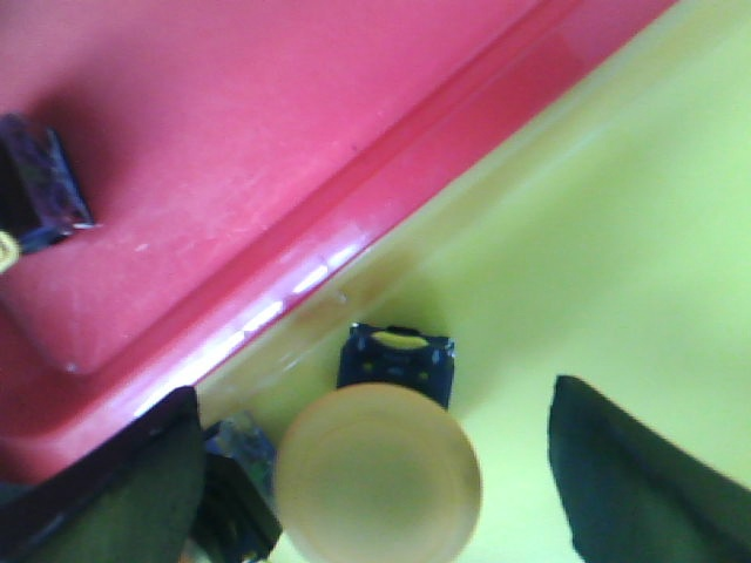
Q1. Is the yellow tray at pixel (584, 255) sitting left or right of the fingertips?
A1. right

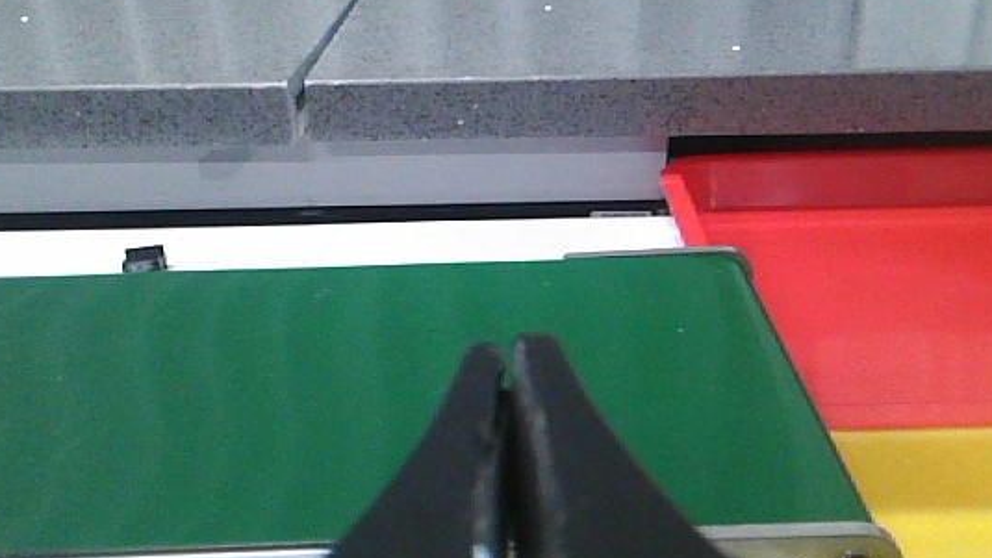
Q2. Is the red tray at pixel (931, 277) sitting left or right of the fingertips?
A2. right

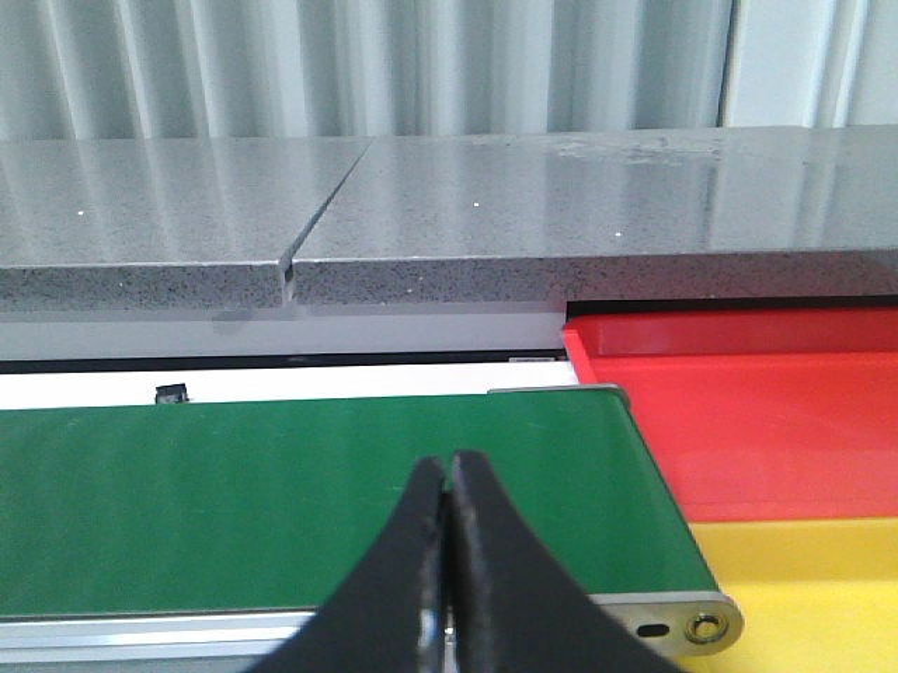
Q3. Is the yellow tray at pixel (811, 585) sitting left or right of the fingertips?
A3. right

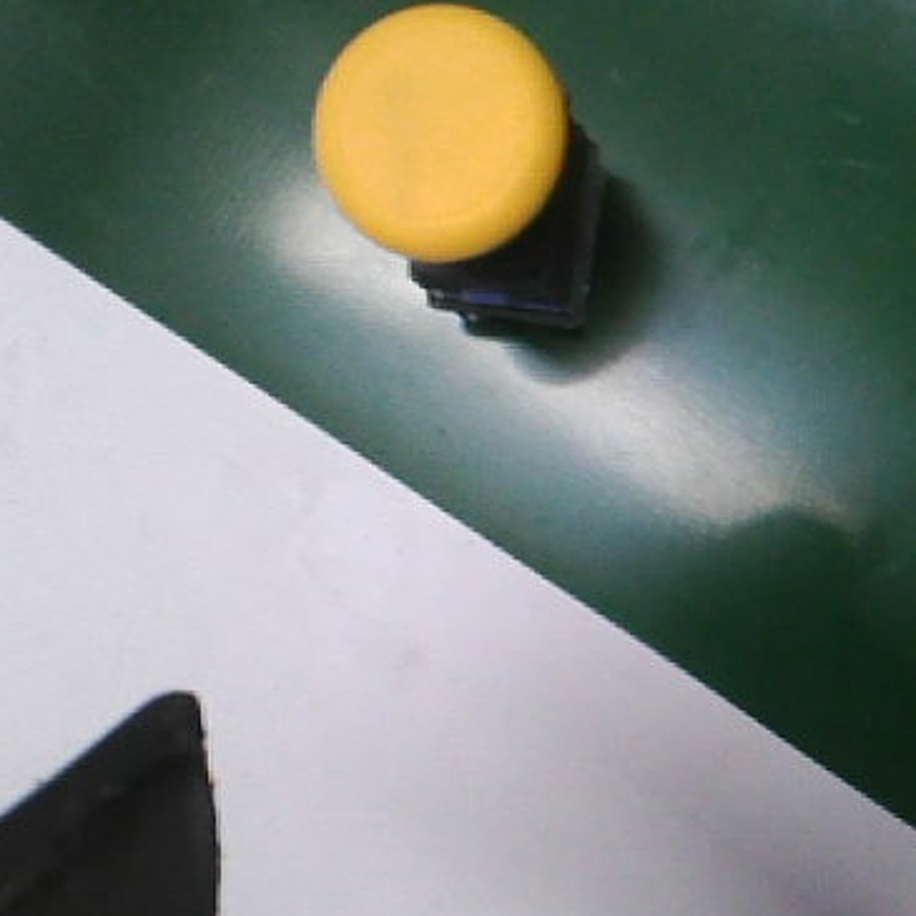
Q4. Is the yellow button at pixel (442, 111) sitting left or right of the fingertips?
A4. left

